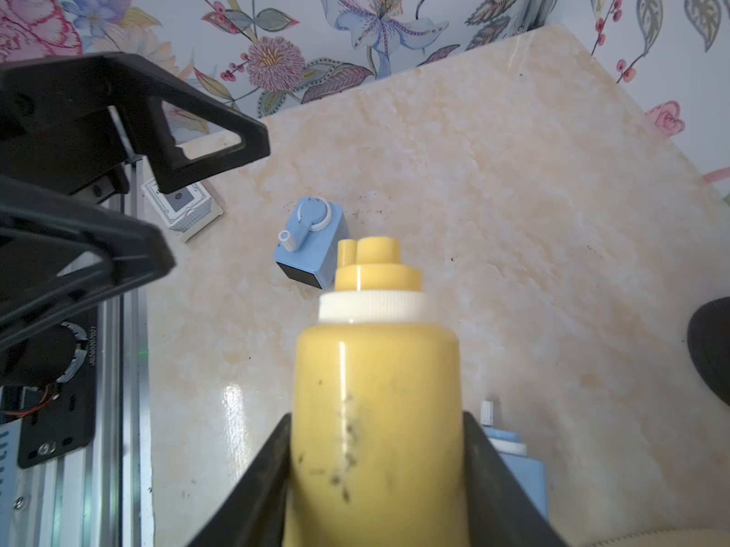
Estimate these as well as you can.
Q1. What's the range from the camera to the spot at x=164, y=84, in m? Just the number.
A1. 0.140

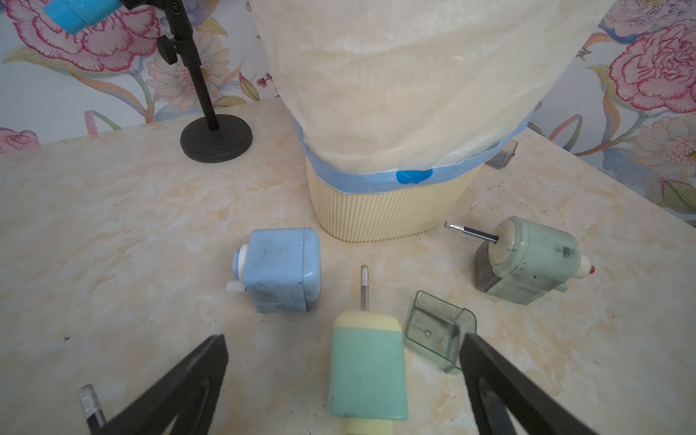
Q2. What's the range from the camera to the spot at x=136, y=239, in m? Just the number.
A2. 0.298

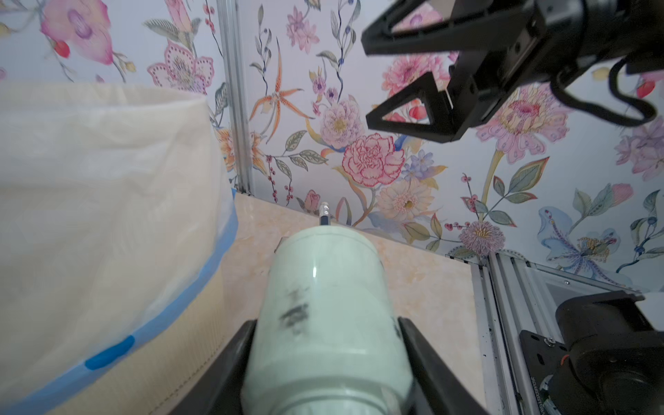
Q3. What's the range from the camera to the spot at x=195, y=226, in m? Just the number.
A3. 0.223

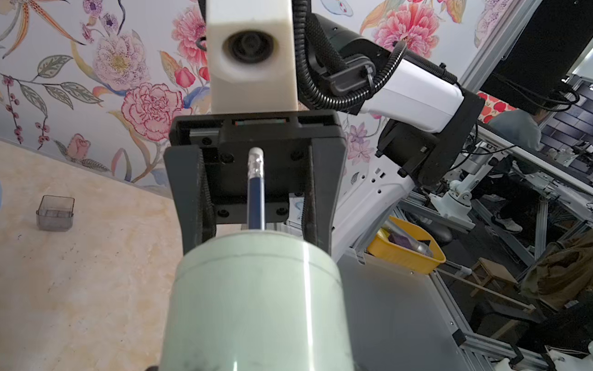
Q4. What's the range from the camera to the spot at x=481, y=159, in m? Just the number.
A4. 0.907

